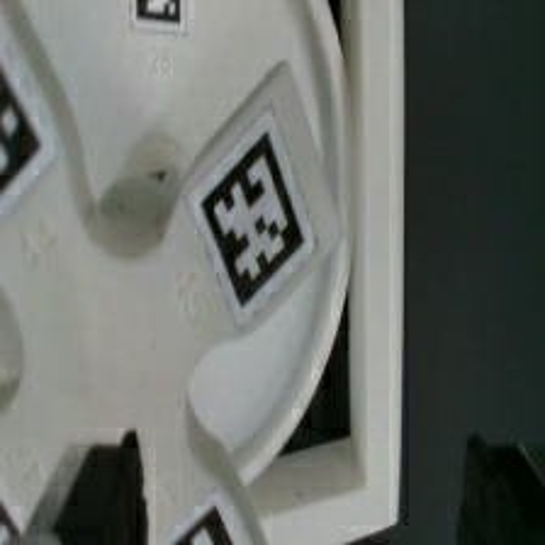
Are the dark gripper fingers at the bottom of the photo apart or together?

Apart, so it's open

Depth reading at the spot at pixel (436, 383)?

254 millimetres

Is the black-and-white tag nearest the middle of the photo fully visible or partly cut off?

The tag nearest the middle is fully visible.

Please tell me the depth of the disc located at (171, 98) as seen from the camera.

197 millimetres

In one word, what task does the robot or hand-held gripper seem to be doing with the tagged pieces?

Picking

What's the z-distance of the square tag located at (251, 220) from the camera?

100 millimetres

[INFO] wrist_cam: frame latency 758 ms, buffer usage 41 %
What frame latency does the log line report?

The log line reports a frame latency of 758 ms.

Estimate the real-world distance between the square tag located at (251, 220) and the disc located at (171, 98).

116 millimetres

